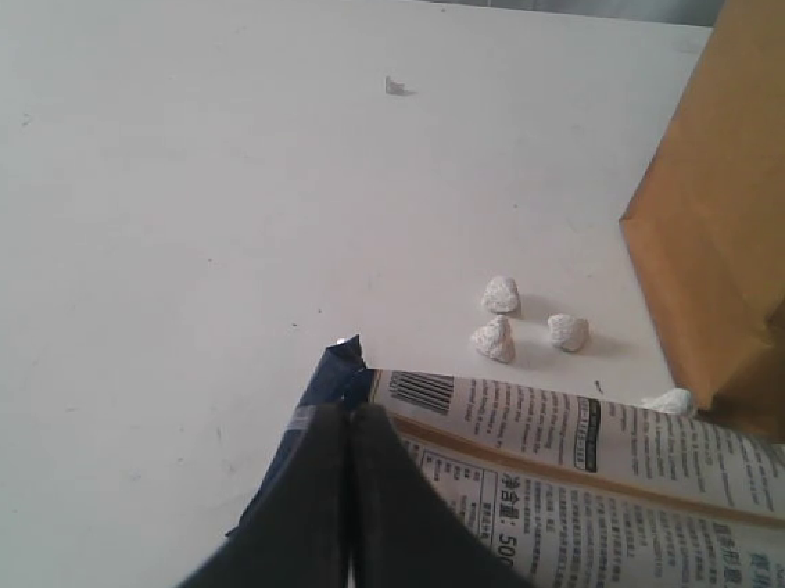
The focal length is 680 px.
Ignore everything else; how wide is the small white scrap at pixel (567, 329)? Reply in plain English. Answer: About 1.6 centimeters.
